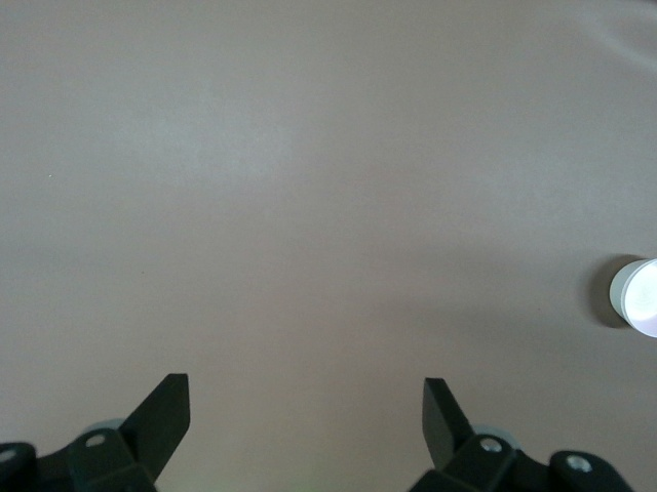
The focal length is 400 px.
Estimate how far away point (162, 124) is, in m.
0.608
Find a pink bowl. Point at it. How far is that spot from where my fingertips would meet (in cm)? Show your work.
Where the fingertips would meet: pixel (306, 400), depth ≈ 16.4 cm
Pink bowl: pixel (638, 297), depth ≈ 59.4 cm
Ahead = object depth − fingertip depth = 59.4 − 16.4 = 43.0 cm
Right of the fingertips ≈ 47.2 cm
Down from the fingertips ≈ 0.9 cm
Distance = √(ahead² + right² + down²) = √(43.0² + 47.2² + 0.9²) = 63.9 cm
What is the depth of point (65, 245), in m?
0.635
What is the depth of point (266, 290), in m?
0.634
